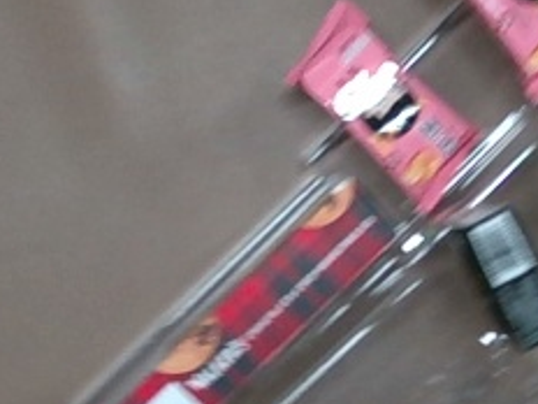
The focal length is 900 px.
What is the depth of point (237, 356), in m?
0.49
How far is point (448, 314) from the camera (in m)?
0.59
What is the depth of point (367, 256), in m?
0.48
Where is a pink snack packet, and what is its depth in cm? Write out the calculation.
Position in the image: (402, 124)
Edge pixels: (314, 37), (454, 172)
Size in the image = sqrt((454 - 314)**2 + (172 - 37)**2) = 194 px
Real size ~ 11.4 cm
Distance = focal length * real size / size in the image = 900 * 11.4 / 194 = 52.9 cm
